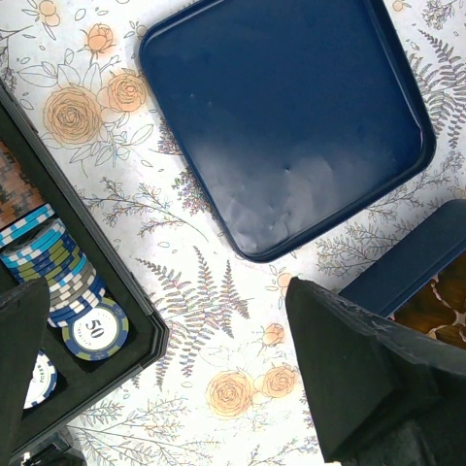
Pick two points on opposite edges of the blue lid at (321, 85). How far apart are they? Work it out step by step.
Actual span: about 18.9 cm
Edges: (187, 156), (400, 44)
Apparent span = sqrt((400 - 187)^2 + (156 - 44)^2) = 241 px
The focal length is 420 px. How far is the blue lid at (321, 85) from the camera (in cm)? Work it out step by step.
Distance = focal length * actual span / apparent span = 420 * 18.9 / 241 = 32.9 cm
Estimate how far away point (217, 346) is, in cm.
32.0
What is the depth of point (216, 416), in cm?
32.5
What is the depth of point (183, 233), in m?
0.31
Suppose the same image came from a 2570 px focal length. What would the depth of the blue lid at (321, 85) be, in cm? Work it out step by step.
Distance = focal length * actual span / apparent span = 2570 * 18.9 / 241 = 201.5 cm
